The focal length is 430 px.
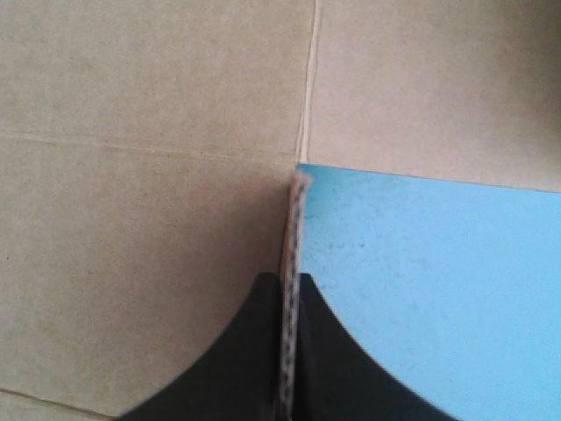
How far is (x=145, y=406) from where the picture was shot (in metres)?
0.06

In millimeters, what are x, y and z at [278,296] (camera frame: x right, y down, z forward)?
(0, 26, 104)

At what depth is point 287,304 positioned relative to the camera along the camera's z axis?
0.333ft

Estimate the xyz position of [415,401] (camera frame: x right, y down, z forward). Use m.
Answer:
(0.020, 0.031, 0.065)

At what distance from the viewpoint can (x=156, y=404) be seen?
0.06 m

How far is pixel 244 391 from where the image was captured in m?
0.07

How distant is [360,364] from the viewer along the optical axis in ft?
0.25

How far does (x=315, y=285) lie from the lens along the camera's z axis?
10.8 centimetres

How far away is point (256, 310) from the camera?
95 mm

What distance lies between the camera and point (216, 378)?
0.07m

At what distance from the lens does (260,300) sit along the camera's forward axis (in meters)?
0.10

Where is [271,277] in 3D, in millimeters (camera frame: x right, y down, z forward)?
(-2, 23, 114)
